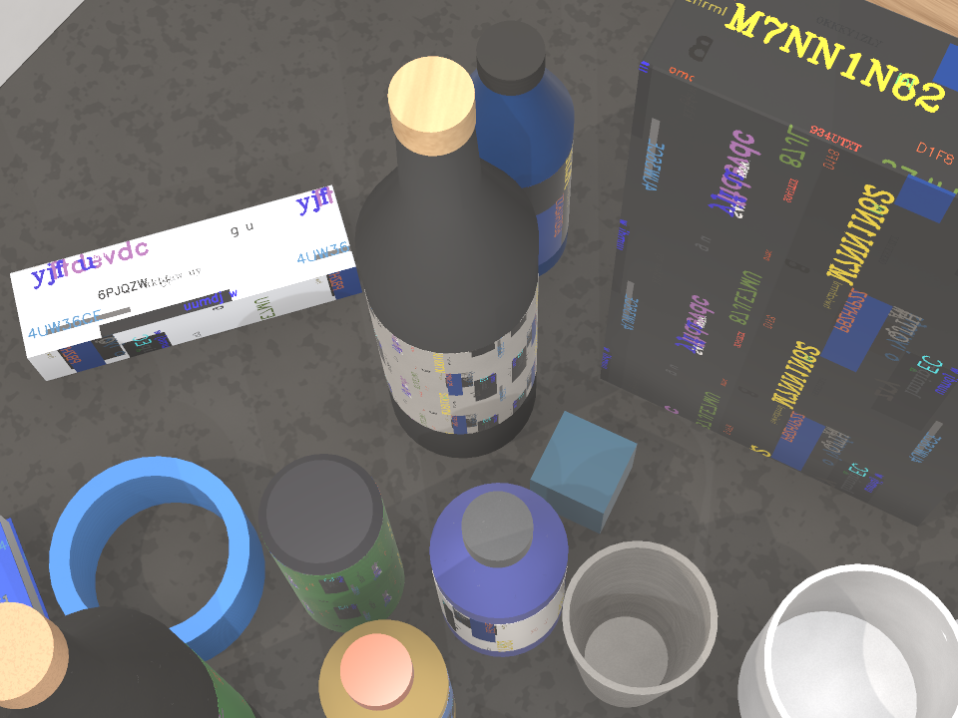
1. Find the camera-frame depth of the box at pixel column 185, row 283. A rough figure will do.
32 in
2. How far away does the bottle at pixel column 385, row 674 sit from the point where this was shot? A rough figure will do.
26 in
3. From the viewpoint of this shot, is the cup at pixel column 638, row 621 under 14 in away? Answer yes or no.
no
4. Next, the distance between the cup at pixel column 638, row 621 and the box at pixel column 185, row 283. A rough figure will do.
11 in
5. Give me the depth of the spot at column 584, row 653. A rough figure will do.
30 in
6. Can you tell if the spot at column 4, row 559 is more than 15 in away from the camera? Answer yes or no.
yes
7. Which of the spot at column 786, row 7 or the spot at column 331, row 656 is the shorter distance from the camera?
the spot at column 786, row 7
